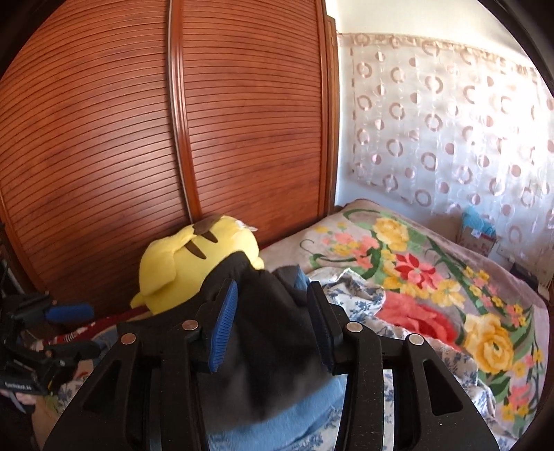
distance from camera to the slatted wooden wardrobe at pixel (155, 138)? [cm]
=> 53.8 cm from the camera.
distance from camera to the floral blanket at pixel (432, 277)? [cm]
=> 67.6 cm from the camera.
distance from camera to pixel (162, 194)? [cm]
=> 62.3 cm from the camera.
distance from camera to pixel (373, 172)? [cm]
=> 171.2 cm from the camera.
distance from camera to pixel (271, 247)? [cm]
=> 83.7 cm from the camera.
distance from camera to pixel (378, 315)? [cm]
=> 56.4 cm from the camera.
